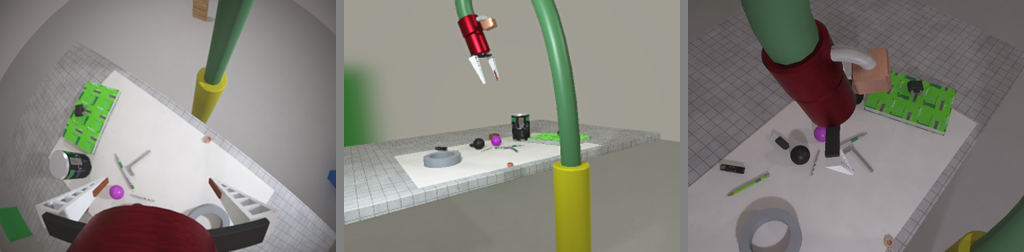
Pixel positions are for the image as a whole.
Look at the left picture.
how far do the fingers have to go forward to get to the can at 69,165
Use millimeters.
153 millimeters
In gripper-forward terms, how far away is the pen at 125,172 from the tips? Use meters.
0.231 meters
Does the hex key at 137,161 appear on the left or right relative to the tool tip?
left
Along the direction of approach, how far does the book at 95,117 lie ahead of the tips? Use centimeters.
27.5 centimeters
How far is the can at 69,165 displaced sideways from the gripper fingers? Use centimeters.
21.7 centimeters left
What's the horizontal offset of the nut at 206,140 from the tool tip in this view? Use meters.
0.108 meters right
